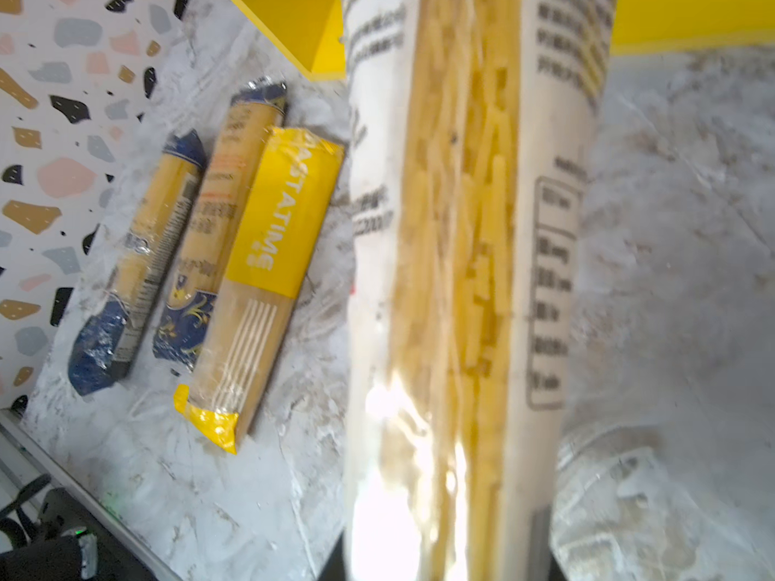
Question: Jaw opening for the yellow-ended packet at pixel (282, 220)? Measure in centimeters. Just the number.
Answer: 6.9

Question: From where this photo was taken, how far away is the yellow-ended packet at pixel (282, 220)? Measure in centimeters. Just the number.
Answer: 33.2

